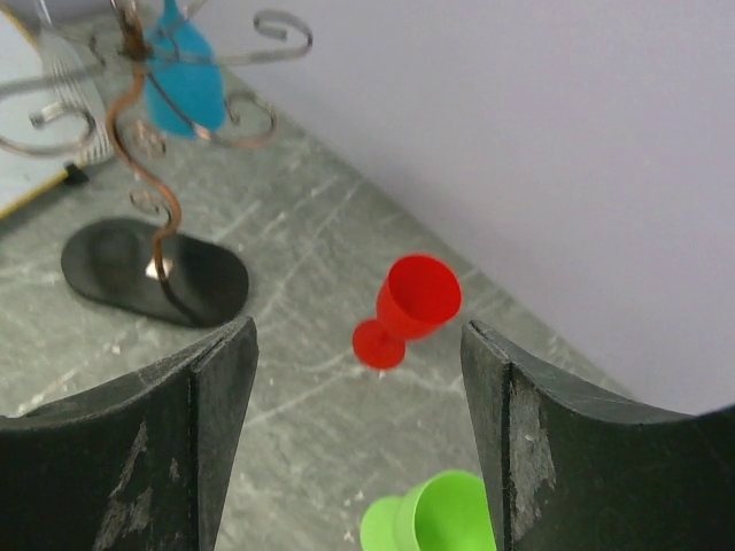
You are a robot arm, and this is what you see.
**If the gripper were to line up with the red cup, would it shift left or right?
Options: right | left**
right

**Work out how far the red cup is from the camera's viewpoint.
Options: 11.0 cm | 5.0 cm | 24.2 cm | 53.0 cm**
53.0 cm

